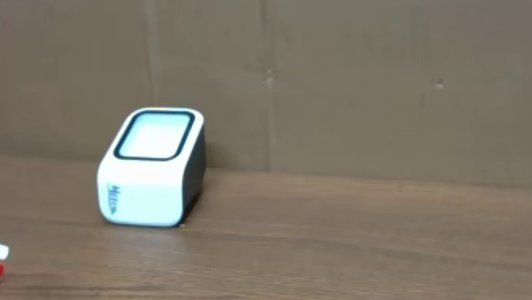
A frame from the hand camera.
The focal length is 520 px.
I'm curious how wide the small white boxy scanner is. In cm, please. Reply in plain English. My estimate is 11.1 centimeters.
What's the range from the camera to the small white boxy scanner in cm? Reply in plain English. It's roughly 52.0 centimeters from the lens.
